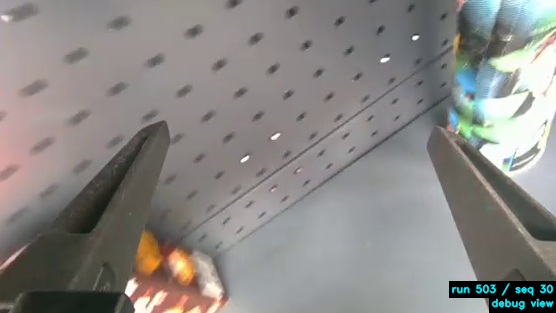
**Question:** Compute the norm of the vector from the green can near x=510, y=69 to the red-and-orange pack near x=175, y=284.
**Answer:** around 240 millimetres

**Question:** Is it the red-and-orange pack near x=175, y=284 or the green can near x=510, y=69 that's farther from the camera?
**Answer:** the red-and-orange pack

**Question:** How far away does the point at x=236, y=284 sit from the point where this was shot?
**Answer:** around 300 millimetres

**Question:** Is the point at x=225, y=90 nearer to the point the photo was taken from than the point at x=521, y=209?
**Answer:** no

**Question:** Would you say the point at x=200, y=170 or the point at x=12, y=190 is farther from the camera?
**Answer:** the point at x=200, y=170

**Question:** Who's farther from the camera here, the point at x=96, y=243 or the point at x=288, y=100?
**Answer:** the point at x=288, y=100

